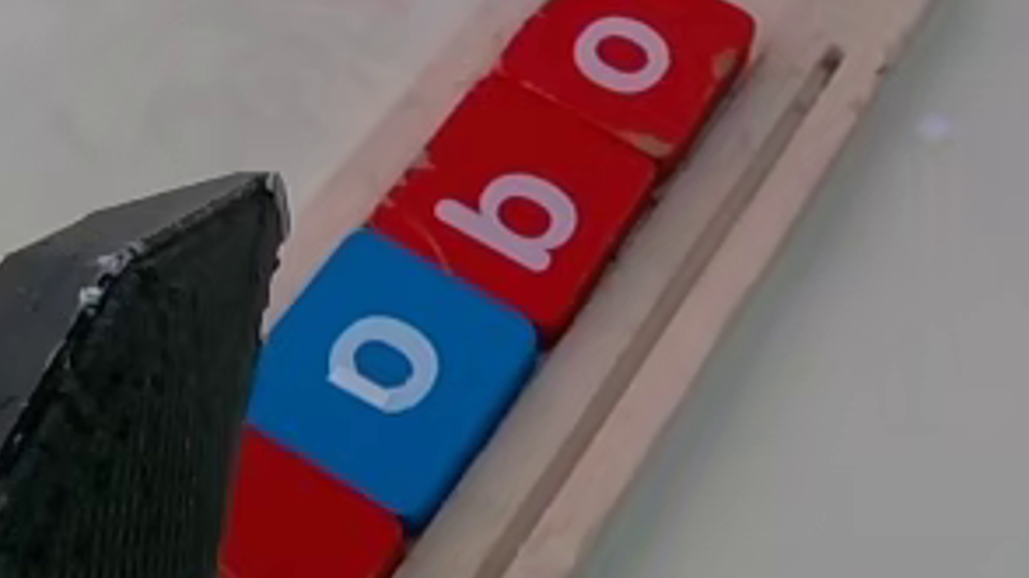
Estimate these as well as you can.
Direction check: does moving the blue tile at (397, 362) to the red tile at (628, 47) mean going left or right in the image?
=> right
Quick one: the blue tile at (397, 362) narrower than 0.047 meters?
=> yep
Direction in the image for moving the blue tile at (397, 362) to the red tile at (628, 47)? Answer up or down.
=> up
